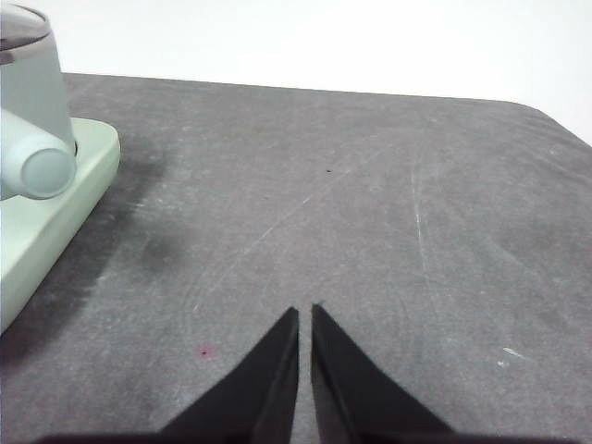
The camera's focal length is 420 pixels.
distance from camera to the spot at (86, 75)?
The spot at (86, 75) sits about 652 mm away.
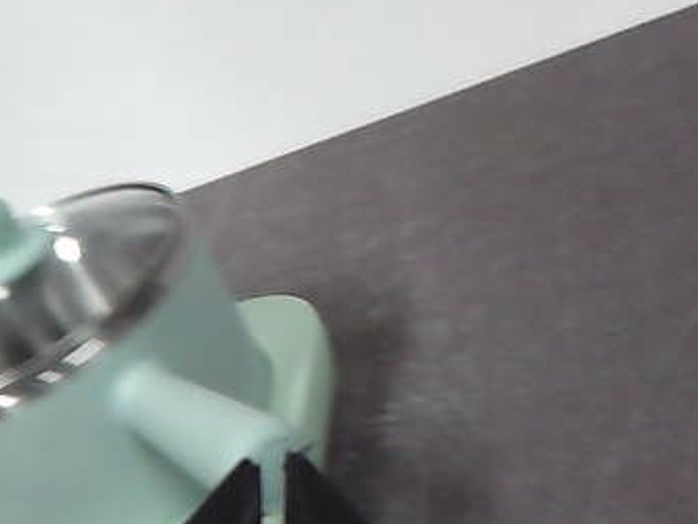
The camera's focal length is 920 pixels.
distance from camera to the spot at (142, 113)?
The spot at (142, 113) sits about 791 mm away.
